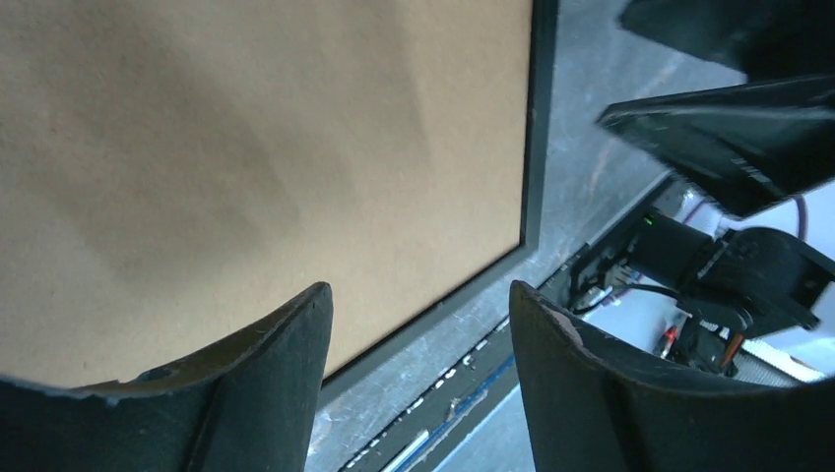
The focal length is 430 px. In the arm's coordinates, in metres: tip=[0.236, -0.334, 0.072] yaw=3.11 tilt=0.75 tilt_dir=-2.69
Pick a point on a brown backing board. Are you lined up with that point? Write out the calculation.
Brown backing board: at (262, 147)
Spot straight below the gripper: (337, 227)
Error right in the image ≈ -0.025 m
Error up in the image ≈ 0.044 m
Image right, in the arm's axes = (cos(yaw), sin(yaw)) = (cos(3.11), sin(3.11)) = (-1.000, 0.032)
Image up, in the arm's axes = (-sin(yaw), cos(yaw)) = (-0.032, -1.000)
Move = error right × image right + error up × image up = -0.025 × (-1.000, 0.032) + 0.044 × (-0.032, -1.000) = (0.024, -0.045) m
Target = tip + move = (0.236, -0.334) + (0.024, -0.045) = (0.260, -0.379) m
Distance to move = √(0.024² + (-0.045)²) = 0.051 m
Lined up (within 0.02 m)? 0.051 ≥ 0.02, so no
